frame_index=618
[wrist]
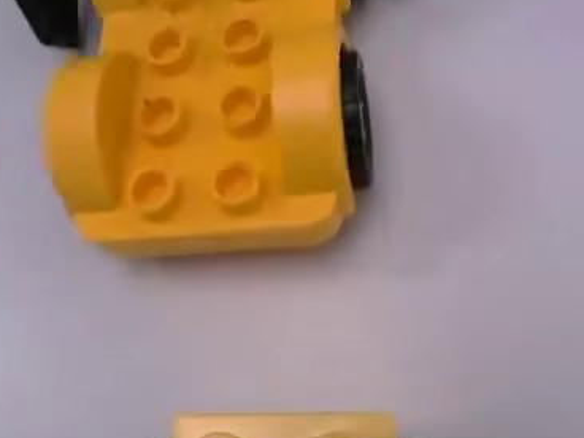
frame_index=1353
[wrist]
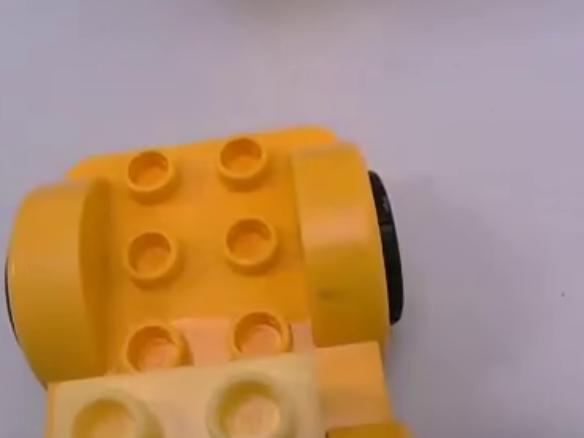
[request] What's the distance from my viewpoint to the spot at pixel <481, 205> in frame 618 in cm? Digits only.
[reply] 12.4
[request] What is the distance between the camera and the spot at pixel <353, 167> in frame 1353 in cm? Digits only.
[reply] 9.4
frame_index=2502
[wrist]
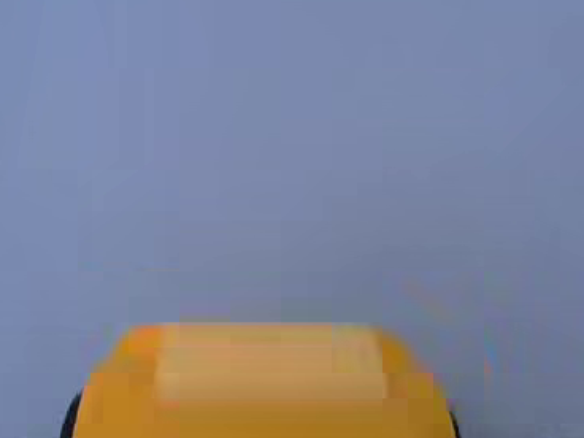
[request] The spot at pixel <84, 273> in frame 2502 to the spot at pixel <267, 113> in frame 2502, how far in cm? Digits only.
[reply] 5.7
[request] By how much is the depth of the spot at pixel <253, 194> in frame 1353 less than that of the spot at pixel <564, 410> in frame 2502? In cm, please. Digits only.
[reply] 2.3
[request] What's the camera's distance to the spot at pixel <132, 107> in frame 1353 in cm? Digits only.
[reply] 14.5
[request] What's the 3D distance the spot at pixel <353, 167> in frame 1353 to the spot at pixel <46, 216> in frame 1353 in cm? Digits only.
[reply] 4.6
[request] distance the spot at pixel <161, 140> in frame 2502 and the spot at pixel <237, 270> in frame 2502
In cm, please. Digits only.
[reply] 3.7
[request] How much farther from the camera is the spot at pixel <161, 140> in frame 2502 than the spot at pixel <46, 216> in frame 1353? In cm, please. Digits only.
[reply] 5.3
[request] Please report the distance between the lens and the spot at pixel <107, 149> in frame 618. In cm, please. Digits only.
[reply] 11.3
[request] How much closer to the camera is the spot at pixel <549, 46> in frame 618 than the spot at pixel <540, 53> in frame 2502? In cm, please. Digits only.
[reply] 3.4
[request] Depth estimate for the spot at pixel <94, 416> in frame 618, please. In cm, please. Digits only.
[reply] 12.3
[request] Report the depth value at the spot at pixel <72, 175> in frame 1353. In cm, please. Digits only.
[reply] 11.0
